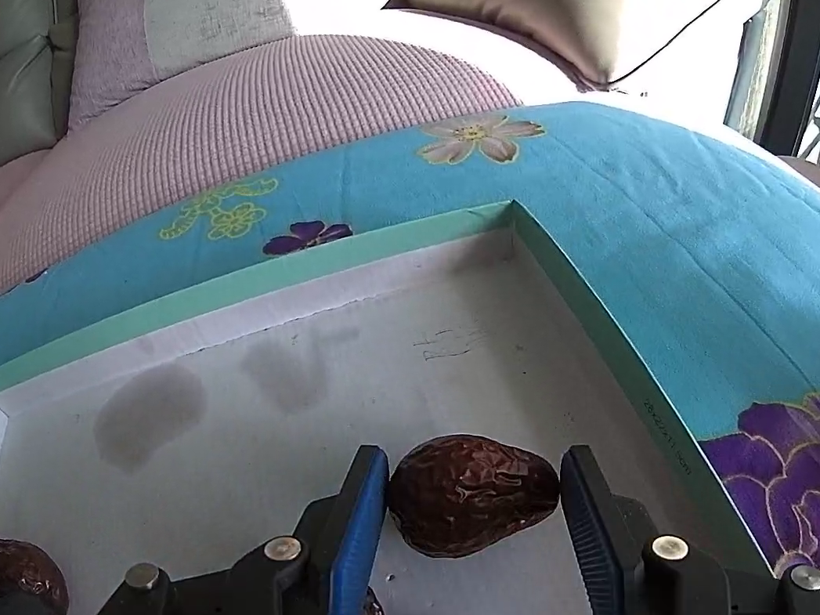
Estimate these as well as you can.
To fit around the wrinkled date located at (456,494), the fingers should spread 4 centimetres.
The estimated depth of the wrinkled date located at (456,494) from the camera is 11 centimetres.
